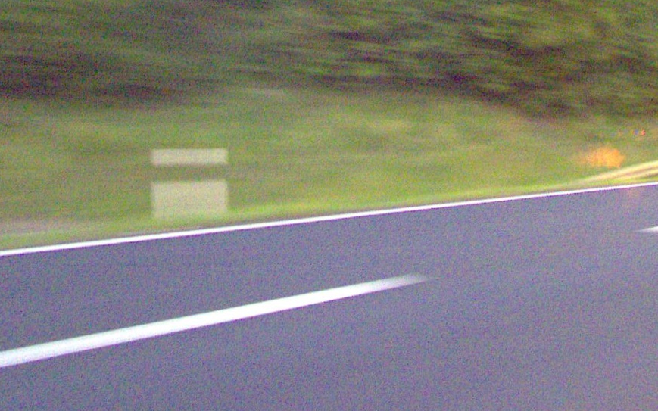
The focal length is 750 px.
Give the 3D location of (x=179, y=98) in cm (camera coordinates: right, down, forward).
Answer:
(-342, -235, 1697)

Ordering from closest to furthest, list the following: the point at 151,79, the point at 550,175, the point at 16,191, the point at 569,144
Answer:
the point at 16,191 < the point at 151,79 < the point at 550,175 < the point at 569,144

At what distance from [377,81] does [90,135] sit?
1062 cm

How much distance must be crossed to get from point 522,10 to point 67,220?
55.4 ft

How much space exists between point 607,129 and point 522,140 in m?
6.28

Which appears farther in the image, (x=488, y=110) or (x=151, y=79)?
(x=488, y=110)

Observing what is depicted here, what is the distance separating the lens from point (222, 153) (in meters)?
15.3

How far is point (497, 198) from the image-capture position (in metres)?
14.4

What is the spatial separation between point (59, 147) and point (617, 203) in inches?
397

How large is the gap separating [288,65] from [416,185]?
4929 millimetres

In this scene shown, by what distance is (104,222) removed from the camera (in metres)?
11.8

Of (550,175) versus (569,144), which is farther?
(569,144)

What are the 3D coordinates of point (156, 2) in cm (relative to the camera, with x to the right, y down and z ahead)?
(-414, -467, 1748)

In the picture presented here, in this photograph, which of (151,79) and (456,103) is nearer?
(151,79)

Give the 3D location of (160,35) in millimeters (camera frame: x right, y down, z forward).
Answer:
(-3999, -3877, 17391)

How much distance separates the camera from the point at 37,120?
13721mm

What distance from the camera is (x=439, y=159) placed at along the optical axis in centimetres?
1933

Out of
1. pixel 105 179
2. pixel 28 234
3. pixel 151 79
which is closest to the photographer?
pixel 28 234

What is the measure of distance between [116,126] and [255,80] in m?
5.22

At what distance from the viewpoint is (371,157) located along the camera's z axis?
1798 cm

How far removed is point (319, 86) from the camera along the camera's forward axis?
66.1 ft

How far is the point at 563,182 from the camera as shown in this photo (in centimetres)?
1782

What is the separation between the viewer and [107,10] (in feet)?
50.0
